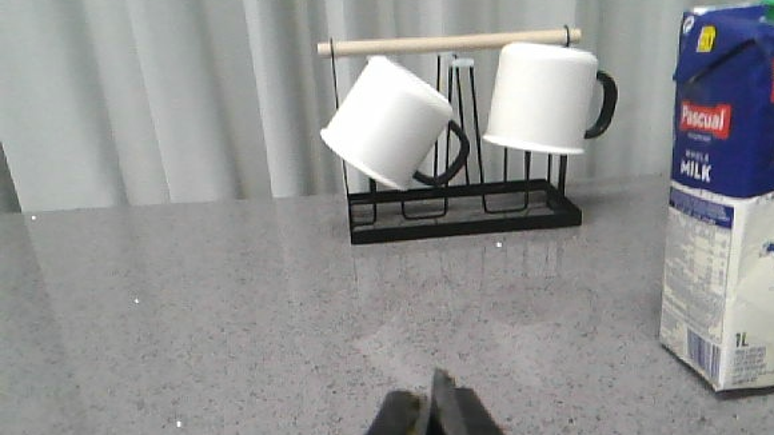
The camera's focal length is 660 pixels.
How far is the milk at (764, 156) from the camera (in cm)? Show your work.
Physical size ≈ 18.8 cm
Edges: (753, 385), (772, 23)
Size in the image = √((772 - 753)² + (385 - 23)²) = 362 px
Depth = focal length × physical size / size in the image = 660 × 18.8 / 362 = 34.3 cm
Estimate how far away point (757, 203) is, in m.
0.33
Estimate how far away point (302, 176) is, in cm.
78.7
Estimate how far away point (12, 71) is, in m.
0.69
